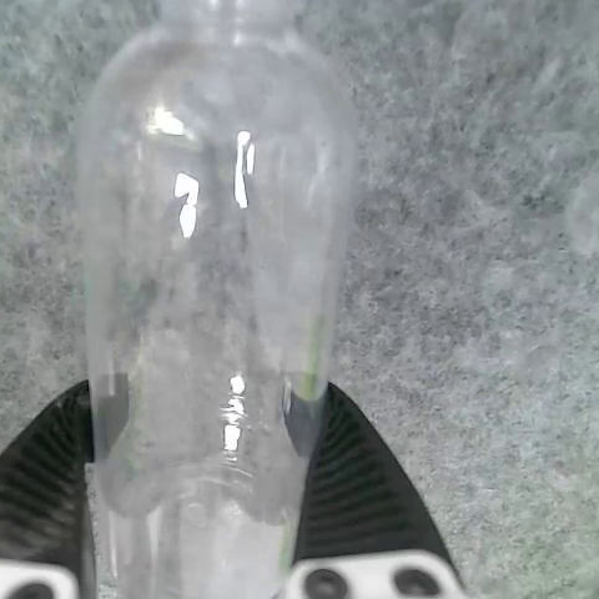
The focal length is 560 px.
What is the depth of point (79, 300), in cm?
14.5
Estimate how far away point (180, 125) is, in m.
0.122
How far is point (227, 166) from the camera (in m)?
0.125
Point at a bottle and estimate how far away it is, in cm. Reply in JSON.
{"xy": [216, 159], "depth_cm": 12.4}
